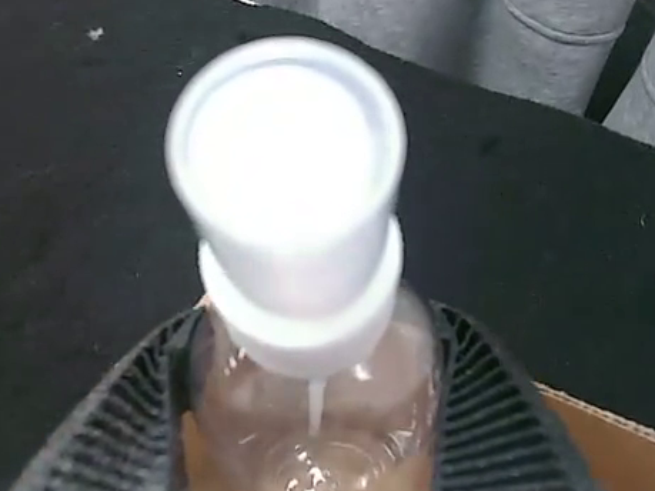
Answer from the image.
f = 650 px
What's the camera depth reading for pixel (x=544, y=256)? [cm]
25.6 cm
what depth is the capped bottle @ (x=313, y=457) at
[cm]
11.6 cm
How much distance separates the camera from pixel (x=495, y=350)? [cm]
11.3 cm
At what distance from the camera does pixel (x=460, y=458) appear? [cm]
9.5 cm
